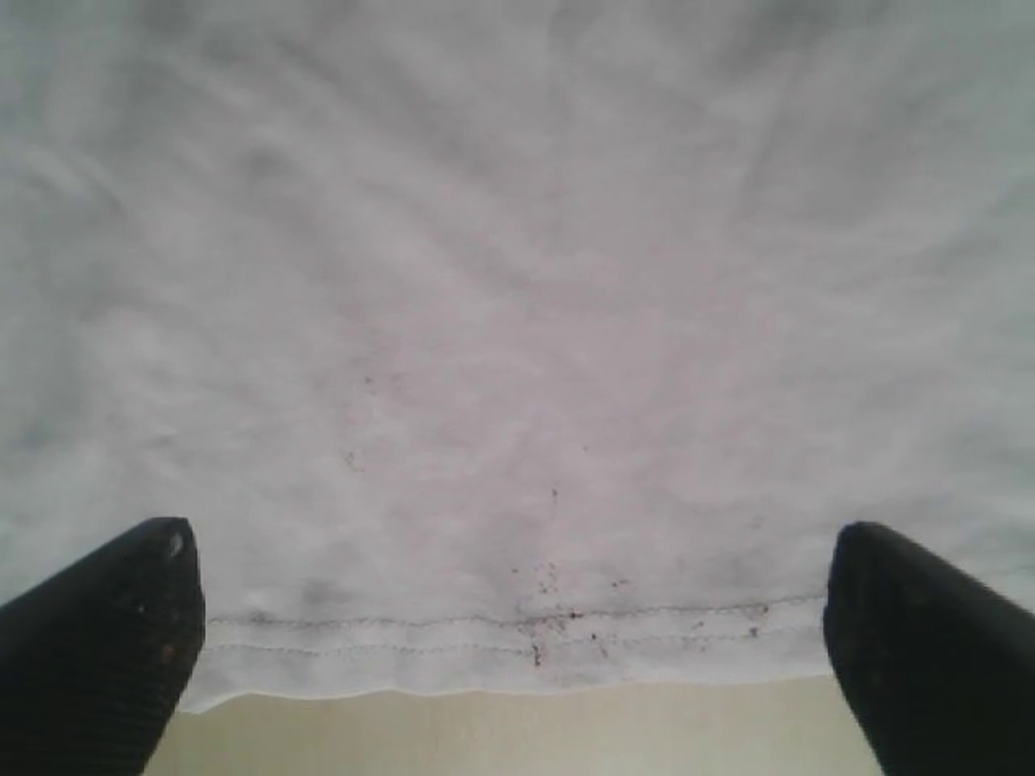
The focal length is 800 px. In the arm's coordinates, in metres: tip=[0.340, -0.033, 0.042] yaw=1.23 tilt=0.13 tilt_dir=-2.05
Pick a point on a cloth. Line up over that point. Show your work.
Cloth: at (515, 327)
Going straight down, the gripper lands at: (544, 420)
Gap right in the picture ≈ -0.007 m
Gap up in the picture ≈ 0.021 m
Picture right, in the arm's axes = (cos(yaw), sin(yaw)) = (cos(1.23), sin(1.23)) = (0.334, 0.942)
Picture up, in the arm's axes = (-sin(yaw), cos(yaw)) = (-0.942, 0.334)
Move = gap right × picture right + gap up × picture up = -0.007 × (0.334, 0.942) + 0.021 × (-0.942, 0.334) = (-0.022, 0.000) m
New position = tip + move = (0.340, -0.033) + (-0.022, 0.000) = (0.318, -0.033) m
Distance to move = √((-0.022)² + 0.000²) = 0.022 m
Lined up to begin with (within 0.02 m)? 0.022 ≥ 0.02, so no
